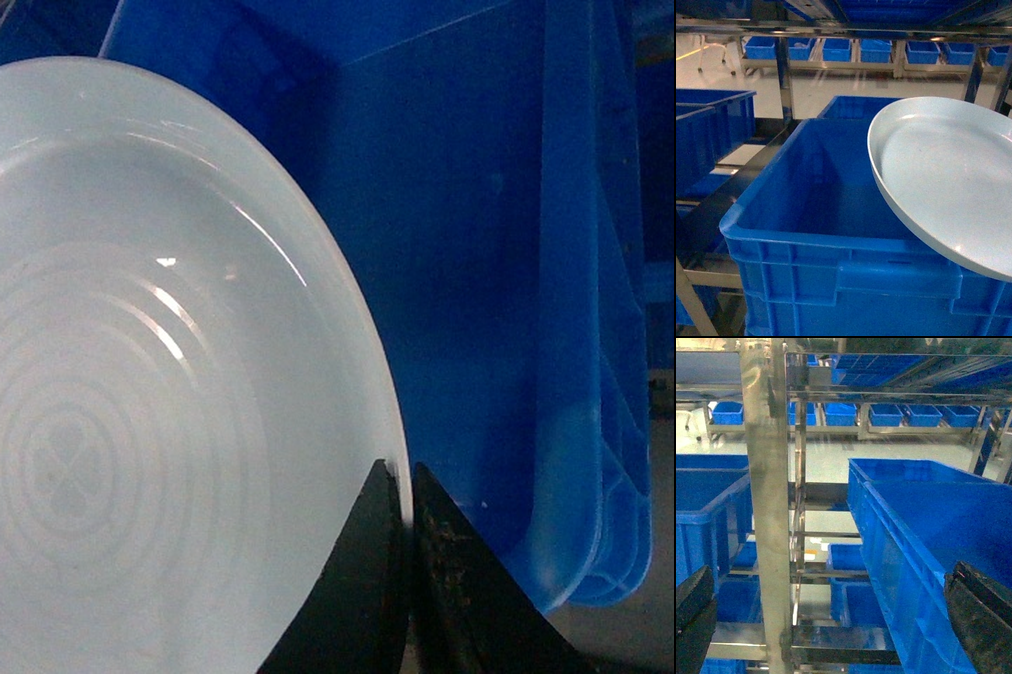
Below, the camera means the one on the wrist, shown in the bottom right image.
| the shelf post at (763, 513) offset from fingertips along pointing direction | 18 centimeters |
| the shelf post at (763, 513) lateral side relative to the gripper | left |
